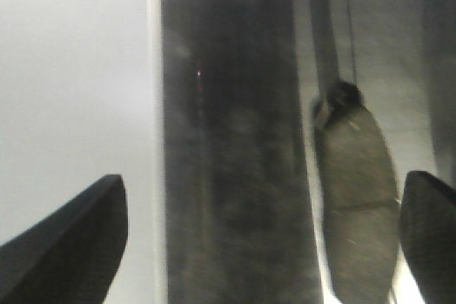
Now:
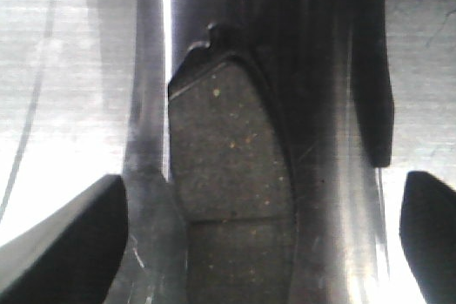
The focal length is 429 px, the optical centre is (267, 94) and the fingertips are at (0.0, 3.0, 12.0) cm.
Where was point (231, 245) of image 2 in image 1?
[363, 223]
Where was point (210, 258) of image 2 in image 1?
[350, 234]
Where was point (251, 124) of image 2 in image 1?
[373, 142]
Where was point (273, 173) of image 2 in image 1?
[387, 171]
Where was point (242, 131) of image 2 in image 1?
[369, 148]
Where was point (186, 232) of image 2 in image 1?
[334, 217]
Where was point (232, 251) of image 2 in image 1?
[363, 228]
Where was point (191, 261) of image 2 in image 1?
[338, 238]
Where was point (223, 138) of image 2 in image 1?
[357, 153]
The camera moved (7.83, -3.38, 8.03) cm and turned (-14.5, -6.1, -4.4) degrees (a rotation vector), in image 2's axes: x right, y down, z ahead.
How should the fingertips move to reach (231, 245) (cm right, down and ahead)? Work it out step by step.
Same point in image 1: (363, 223)
Lens distortion: small
Corrected for the turn = (363, 223) rotated by (14.5, 6.1, 4.4) degrees = (401, 121)
Disparity in x = 401 - 231 = 170 px
Pixels from centre = 401 - 267 = 134 px
Depth = (focal length × move right - pixels from centre × move ahead) / disparity = (429 × 7.83 - 134 × 8.03) / 170 = (3359.07 - 1076.02) / 170 = 2283.05 / 170 = 13.4 cm
Right of the camera = (x - centre x) × depth / focal length = (231 - 267) × 13.4 / 429 = -1.1 cm
Down from the camera = (y - centre y) × depth / focal length = (245 - 94) × 13.4 / 429 = 4.7 cm
From the fingertips = (right, down, depth) - fingertips = (-1.1, 4.7, 13.4) - (0.0, 3.0, 12.0) = (-1.1, 1.7, 1.4) cm
Between the fingers? no
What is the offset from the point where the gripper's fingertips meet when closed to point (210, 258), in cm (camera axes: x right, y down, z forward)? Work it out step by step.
Same point in image 1: (350, 234)
Lens distortion: small
Corrected for the turn = (350, 234) rotated by (14.5, 6.1, 4.4) degrees = (387, 130)
Disparity in x = 387 - 210 = 177 px
Pixels from centre = 387 - 267 = 120 px
Depth = (focal length × move right - pixels from centre × move ahead) / disparity = (429 × 7.83 - 120 × 8.03) / 177 = (3359.07 - 963.6) / 177 = 2395.47 / 177 = 13.5 cm
Right of the camera = (x - centre x) × depth / focal length = (210 - 267) × 13.5 / 429 = -1.8 cm
Down from the camera = (y - centre y) × depth / focal length = (258 - 94) × 13.5 / 429 = 5.2 cm
From the fingertips = (right, down, depth) - fingertips = (-1.8, 5.2, 13.5) - (0.0, 3.0, 12.0) = (-1.8, 2.2, 1.5) cm
Between the fingers? no
